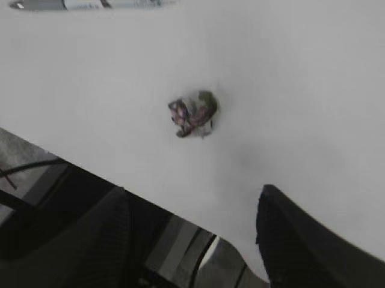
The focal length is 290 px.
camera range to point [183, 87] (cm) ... 28
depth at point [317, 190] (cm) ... 28
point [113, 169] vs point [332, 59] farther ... point [113, 169]
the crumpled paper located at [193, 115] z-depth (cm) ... 26
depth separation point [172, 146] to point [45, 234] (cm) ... 21
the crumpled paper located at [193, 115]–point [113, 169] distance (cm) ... 11
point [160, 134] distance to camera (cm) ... 29
